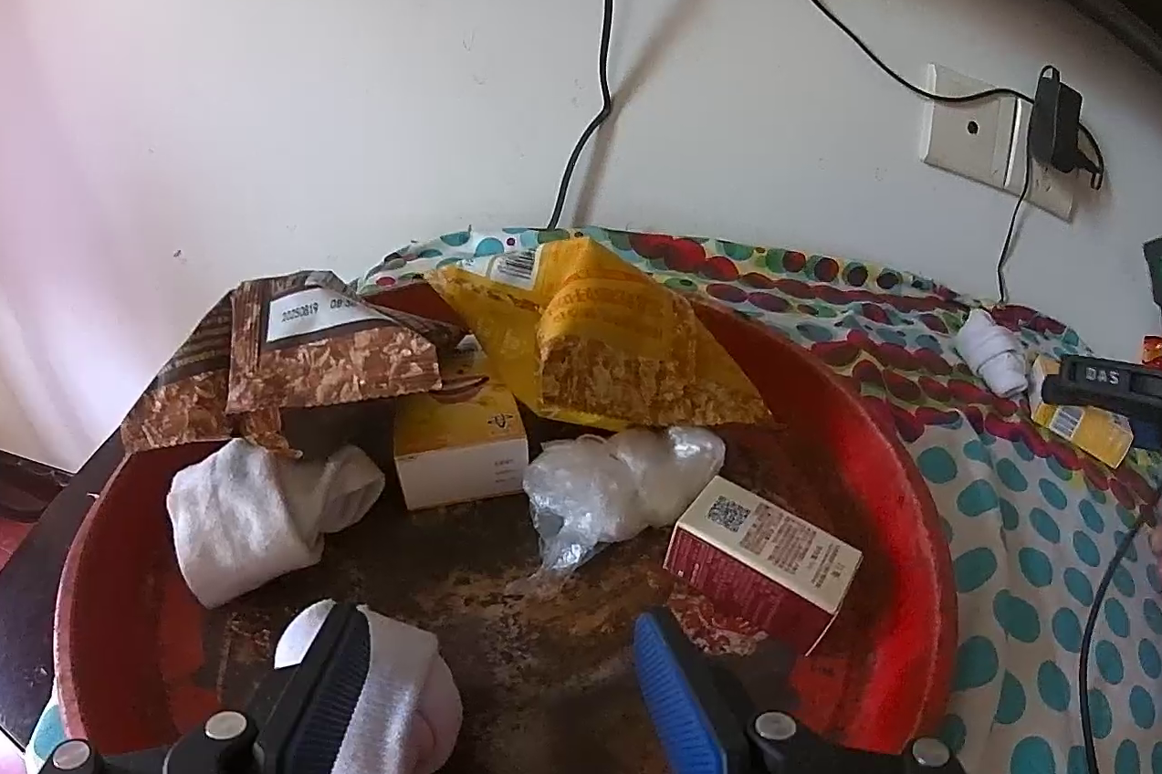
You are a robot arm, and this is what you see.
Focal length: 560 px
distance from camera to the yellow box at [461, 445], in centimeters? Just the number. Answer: 20.9
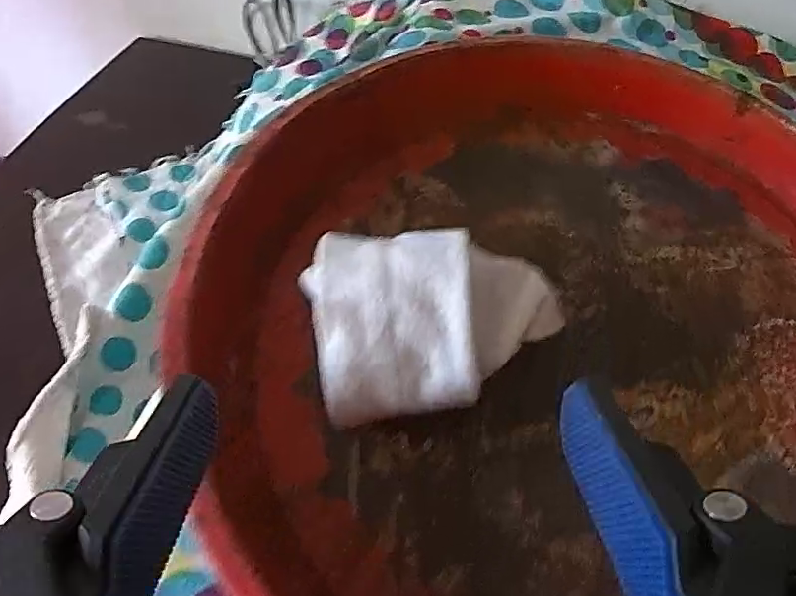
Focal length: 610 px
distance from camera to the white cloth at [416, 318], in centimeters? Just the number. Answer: 18.4
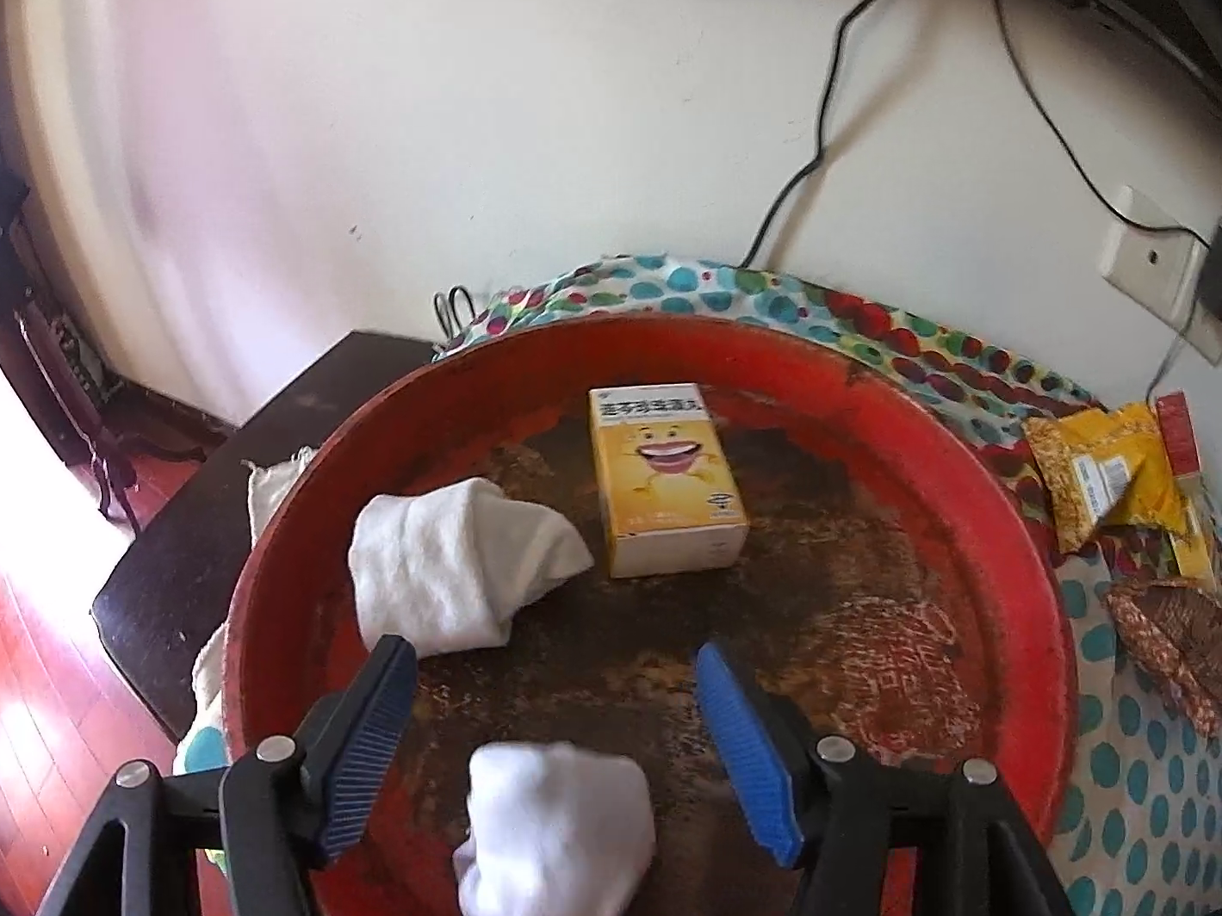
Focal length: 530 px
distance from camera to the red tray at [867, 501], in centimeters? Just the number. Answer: 22.6
